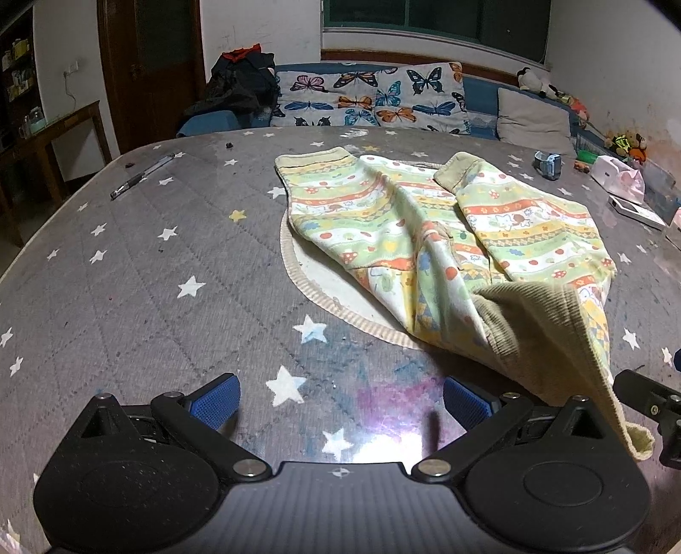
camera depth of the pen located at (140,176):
39.0 cm
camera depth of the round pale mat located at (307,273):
24.3 cm
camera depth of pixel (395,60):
178.9 cm
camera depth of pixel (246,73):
136.0 cm
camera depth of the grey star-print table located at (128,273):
24.3 cm
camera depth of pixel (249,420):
16.0 cm
